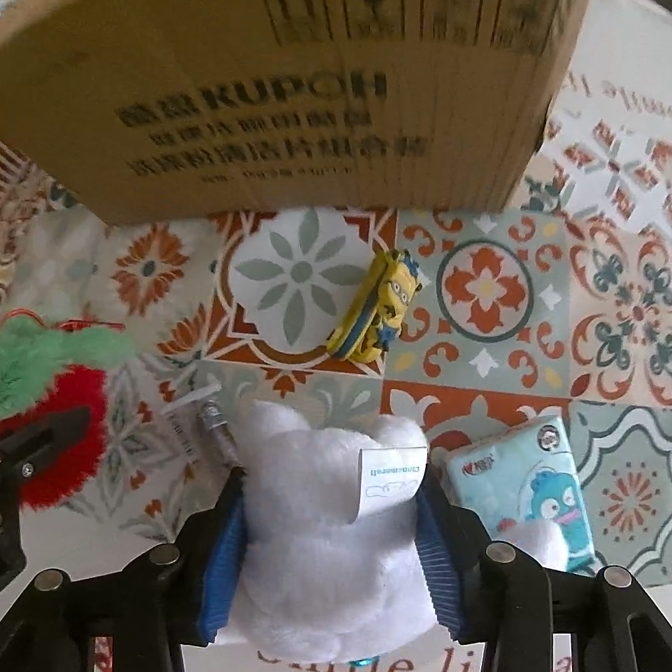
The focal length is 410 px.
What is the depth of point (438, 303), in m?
0.191
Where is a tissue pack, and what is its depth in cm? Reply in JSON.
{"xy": [529, 498], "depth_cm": 14.5}
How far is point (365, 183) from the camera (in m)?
0.174
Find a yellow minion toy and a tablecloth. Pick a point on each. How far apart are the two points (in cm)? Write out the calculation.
Yellow minion toy: pixel (381, 306), depth: about 17.0 cm
Tablecloth: pixel (655, 326), depth: about 17.2 cm
Difference in the image plane: about 15.9 cm
Depth difference = 17.2 - 17.0 = 0.2 cm
Distance = sqrt(difference in the image plane^2 + depth difference^2) = sqrt(15.9^2 + 0.2^2) = 15.9 cm
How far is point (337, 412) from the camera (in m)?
0.190
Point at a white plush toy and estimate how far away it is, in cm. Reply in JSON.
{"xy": [331, 544], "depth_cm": 9.1}
